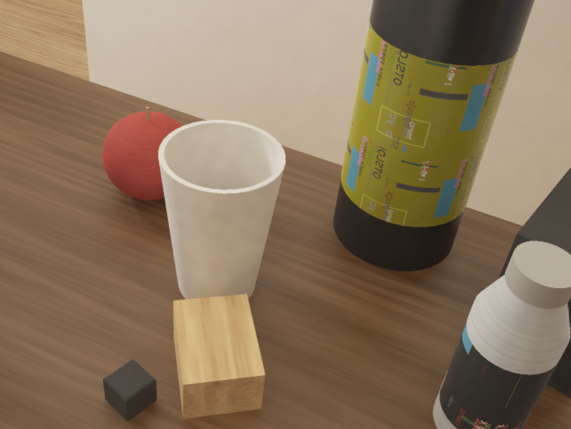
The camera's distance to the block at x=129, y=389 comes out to 13.9 inches.
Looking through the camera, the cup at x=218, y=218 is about 14.5 inches away.
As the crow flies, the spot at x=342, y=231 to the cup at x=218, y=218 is 5.3 inches.
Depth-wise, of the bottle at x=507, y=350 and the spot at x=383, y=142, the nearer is the bottle at x=507, y=350.
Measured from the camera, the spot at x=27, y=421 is 14.0 inches away.
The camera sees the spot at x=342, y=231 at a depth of 18.9 inches.
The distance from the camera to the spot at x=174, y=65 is 37.5 inches.
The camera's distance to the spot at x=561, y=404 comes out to 15.6 inches.
